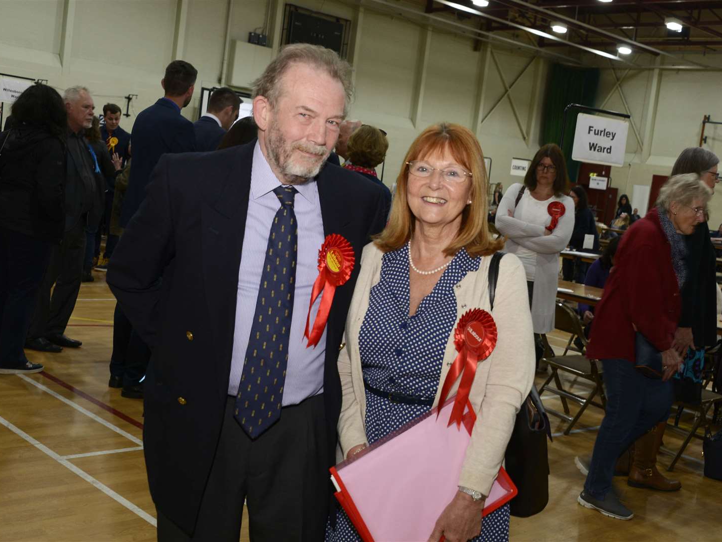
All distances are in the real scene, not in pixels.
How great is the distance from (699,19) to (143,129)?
17376mm

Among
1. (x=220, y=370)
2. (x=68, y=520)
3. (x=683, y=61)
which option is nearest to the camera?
(x=220, y=370)

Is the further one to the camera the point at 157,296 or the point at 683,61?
the point at 683,61

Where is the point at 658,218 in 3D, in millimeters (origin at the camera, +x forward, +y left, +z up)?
(3832, -1424, 253)

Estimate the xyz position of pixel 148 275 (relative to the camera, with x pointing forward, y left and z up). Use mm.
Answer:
(1944, 516, -12)

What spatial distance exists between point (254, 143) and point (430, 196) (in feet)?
1.51

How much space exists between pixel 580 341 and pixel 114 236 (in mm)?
5795

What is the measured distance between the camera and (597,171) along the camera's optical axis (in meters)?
22.5

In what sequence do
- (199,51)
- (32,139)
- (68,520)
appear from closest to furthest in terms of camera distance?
1. (68,520)
2. (32,139)
3. (199,51)

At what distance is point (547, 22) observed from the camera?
20.9m

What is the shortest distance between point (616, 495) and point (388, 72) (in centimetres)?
1547

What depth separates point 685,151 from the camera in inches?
169

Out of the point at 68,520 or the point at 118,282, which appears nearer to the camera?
the point at 118,282

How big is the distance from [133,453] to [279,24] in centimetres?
1349

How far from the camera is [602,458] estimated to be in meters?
4.02

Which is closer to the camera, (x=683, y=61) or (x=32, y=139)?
(x=32, y=139)

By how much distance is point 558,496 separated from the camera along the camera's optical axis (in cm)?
423

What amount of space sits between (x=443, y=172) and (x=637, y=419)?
2449 millimetres

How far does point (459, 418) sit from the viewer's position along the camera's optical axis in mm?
1896

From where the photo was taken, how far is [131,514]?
11.0ft

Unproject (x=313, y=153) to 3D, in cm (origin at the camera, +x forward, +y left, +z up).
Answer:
(187, 11, 27)

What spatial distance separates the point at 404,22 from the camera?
18.7 m

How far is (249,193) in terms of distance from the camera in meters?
1.90
